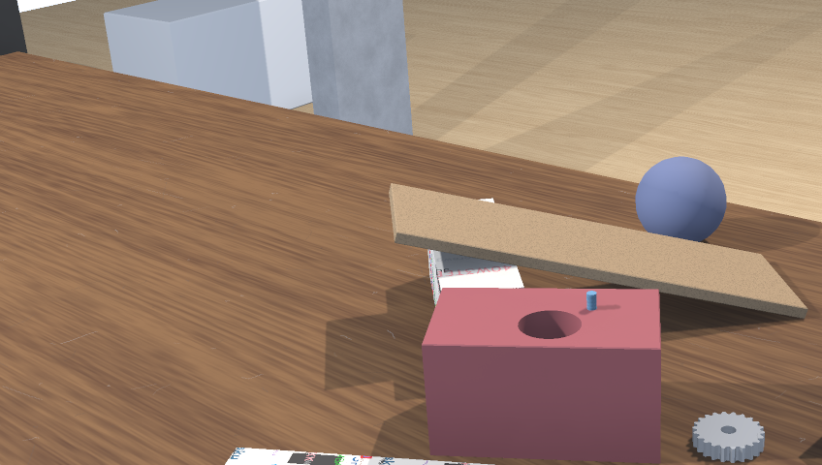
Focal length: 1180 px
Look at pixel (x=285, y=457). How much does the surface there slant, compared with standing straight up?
90 deg
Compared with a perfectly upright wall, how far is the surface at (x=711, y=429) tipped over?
90 deg
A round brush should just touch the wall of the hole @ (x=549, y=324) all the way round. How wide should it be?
2.9 cm
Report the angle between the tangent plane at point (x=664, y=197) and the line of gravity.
25 deg
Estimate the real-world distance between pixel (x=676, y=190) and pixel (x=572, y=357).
24.0 cm
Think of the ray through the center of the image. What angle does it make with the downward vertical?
68 deg
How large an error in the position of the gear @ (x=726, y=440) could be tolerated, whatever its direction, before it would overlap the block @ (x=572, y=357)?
1.5 cm
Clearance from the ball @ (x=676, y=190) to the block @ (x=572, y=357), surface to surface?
16.9 cm
